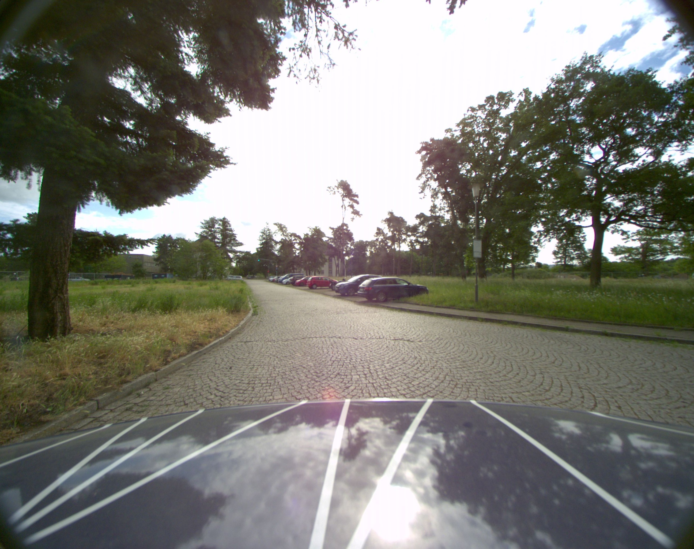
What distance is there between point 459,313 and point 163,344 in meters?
9.93

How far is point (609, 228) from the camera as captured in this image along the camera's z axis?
21994 millimetres

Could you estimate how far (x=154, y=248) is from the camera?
5.85 meters

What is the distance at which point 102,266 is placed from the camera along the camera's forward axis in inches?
216

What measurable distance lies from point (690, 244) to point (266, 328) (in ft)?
168

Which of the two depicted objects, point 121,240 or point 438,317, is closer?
point 121,240

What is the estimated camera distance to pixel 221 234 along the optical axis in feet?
260

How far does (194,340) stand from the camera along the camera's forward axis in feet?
18.9

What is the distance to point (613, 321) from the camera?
754 cm

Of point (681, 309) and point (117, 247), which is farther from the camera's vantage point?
point (681, 309)

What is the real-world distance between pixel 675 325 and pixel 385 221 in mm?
66030

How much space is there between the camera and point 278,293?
2181 centimetres

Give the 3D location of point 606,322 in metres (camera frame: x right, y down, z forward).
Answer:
(8.02, 1.41, 7.58)

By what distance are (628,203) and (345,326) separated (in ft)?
77.6

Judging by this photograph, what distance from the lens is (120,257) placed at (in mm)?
5684

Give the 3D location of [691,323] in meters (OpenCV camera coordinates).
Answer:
(9.51, 1.27, 6.74)

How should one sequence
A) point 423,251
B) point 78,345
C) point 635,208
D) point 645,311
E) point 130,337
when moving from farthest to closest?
point 423,251
point 635,208
point 645,311
point 130,337
point 78,345

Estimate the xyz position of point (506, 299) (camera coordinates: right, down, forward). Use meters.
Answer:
(6.69, 0.93, 10.34)

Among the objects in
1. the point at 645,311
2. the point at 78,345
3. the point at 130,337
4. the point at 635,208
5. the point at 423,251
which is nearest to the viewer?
the point at 78,345

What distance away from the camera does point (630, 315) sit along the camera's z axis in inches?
307

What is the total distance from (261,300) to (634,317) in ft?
57.7

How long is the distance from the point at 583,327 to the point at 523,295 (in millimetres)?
2880
